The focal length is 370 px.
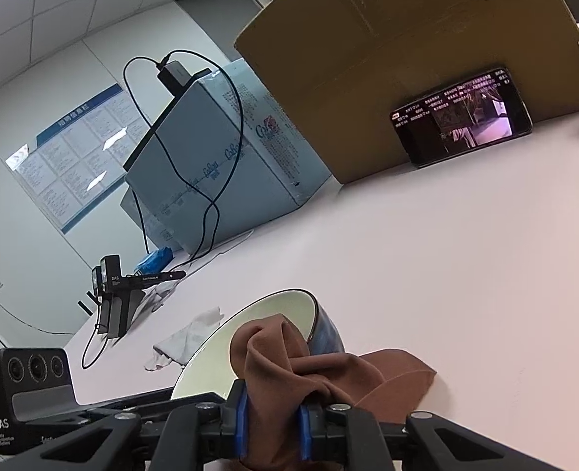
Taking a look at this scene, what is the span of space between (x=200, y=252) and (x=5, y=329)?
7.082 ft

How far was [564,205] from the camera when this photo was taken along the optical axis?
0.690 ft

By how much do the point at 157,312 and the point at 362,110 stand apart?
0.525 metres

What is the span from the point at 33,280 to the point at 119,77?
6.345ft

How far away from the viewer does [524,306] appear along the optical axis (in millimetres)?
172

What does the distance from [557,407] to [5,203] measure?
10.069ft

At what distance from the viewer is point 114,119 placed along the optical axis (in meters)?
2.875

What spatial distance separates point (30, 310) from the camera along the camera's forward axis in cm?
216.8

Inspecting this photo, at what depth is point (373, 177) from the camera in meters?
0.525

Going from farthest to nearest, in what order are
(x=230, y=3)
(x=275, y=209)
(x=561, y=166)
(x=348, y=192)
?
(x=230, y=3), (x=275, y=209), (x=348, y=192), (x=561, y=166)

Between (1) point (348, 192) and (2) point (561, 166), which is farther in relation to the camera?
(1) point (348, 192)

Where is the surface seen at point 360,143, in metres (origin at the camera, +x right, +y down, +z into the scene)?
(0.099, -0.131, 0.509)

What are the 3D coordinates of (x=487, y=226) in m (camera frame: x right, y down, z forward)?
(0.149, -0.012, 0.255)

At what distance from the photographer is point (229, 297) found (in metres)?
0.486

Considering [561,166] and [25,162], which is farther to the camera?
[25,162]

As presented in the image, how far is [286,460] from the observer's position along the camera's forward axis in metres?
0.106

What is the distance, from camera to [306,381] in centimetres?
11.3

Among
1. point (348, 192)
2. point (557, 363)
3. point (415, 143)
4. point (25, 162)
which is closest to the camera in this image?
point (557, 363)

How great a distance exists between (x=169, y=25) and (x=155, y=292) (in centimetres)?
355.9

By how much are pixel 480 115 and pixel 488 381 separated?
0.310m

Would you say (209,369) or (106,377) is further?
(106,377)

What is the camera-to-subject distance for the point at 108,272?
0.738m

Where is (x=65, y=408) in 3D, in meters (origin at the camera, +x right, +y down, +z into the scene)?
(-0.175, 0.127, 0.230)
